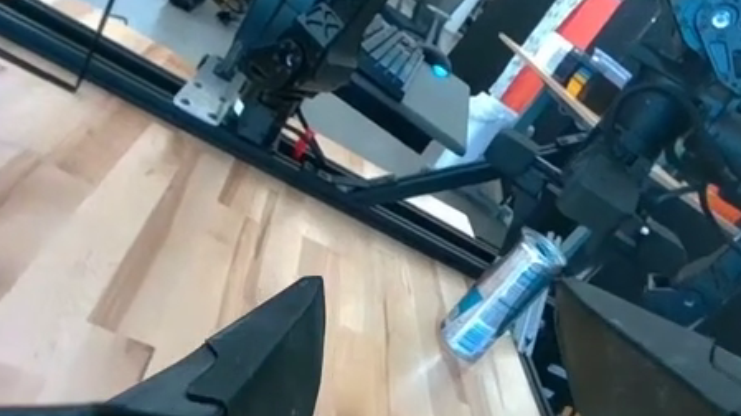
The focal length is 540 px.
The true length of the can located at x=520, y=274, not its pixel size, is 14.5 cm.
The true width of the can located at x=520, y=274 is 5.0 cm.
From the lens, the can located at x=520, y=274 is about 48.6 cm away.
